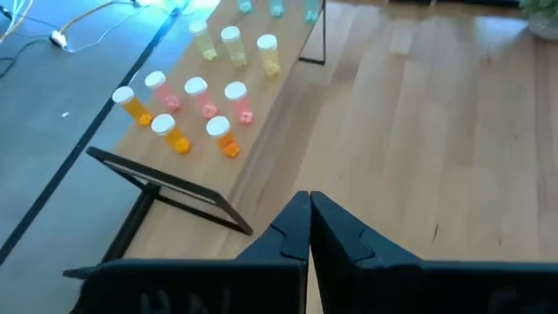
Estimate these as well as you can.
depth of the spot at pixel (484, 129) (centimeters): 50.8
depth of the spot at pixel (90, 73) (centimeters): 207.8
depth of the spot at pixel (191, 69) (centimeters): 46.3
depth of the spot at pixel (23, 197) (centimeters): 162.3
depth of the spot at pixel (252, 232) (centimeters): 47.2
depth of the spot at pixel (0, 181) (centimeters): 169.4
